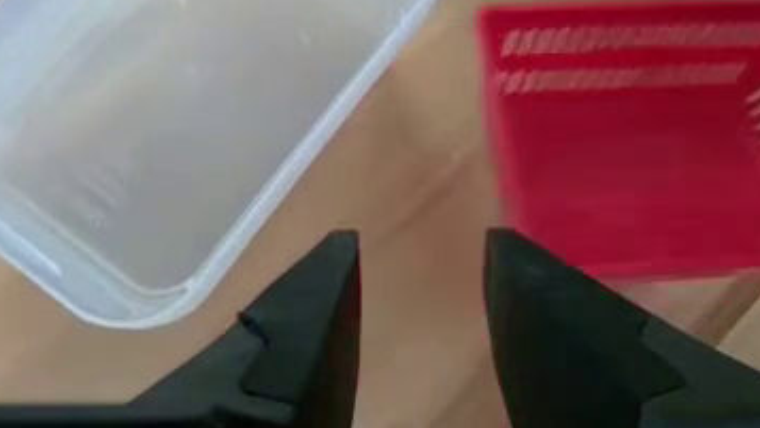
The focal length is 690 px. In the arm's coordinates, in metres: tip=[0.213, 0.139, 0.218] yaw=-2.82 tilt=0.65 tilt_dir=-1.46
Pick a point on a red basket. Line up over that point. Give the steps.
Red basket: at (652, 94)
Spot straight below the gripper: (316, 323)
Error right in the image: about 0.166 m
Error up in the image: about 0.111 m
Image right, in the arm's axes = (cos(yaw), sin(yaw)) = (cos(-2.82), sin(-2.82)) = (-0.949, -0.316)
Image up, in the arm's axes = (-sin(yaw), cos(yaw)) = (0.316, -0.949)
Move = error right * image right + error up * image up = 0.166 * (-0.949, -0.316) + 0.111 * (0.316, -0.949) = (-0.122, -0.158) m
Goal = tip + move = (0.213, 0.139) + (-0.122, -0.158) = (0.091, -0.019) m
Distance to move = sqrt((-0.122)^2 + (-0.158)^2) = 0.200 m
Lined up before moving (within 0.02 m)? 0.200 >= 0.02, so no
